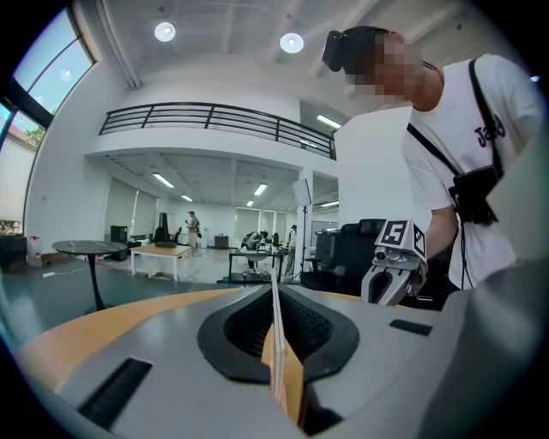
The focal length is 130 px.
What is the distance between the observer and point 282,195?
4465mm

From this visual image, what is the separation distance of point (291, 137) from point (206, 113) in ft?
5.916

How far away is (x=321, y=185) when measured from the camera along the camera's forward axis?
365.1cm

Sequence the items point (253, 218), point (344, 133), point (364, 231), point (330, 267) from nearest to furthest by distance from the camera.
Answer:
point (364, 231)
point (330, 267)
point (344, 133)
point (253, 218)

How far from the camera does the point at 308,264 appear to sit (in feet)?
7.700

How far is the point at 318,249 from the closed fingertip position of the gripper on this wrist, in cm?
193.3

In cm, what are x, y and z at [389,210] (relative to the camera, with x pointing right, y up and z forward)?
(174.7, 23.5, 155.7)

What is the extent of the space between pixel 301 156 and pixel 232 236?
13.078 ft

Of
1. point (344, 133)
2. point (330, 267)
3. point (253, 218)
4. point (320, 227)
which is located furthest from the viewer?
point (253, 218)

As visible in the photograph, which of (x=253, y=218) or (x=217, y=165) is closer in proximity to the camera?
(x=217, y=165)

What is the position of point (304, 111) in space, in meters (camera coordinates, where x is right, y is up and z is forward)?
(0.922, 3.271, 2.940)

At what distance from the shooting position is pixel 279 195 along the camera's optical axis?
4485mm

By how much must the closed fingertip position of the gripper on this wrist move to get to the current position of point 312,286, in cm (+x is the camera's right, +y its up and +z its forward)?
(37.9, -53.6, 104.8)

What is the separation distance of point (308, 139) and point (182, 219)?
5514mm

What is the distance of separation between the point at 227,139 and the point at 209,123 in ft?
2.071

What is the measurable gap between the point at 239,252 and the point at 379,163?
276.8 cm

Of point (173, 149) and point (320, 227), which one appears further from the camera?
point (320, 227)

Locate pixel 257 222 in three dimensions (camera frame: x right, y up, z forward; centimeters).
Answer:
(-56.3, 13.2, 485.6)

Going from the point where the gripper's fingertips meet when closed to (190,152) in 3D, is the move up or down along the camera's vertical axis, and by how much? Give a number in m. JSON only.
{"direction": "up", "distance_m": 1.318}

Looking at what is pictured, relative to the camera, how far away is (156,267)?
8.450 ft

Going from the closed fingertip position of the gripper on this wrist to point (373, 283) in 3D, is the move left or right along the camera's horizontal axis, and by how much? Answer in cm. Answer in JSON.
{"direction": "right", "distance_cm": 19.1}

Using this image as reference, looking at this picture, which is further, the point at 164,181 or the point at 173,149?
the point at 164,181

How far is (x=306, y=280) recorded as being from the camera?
1.266 metres

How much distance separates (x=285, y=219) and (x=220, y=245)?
8.899 ft

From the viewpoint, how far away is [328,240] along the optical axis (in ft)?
5.468

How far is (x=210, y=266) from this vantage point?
3513 millimetres

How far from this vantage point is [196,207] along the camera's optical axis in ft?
16.599
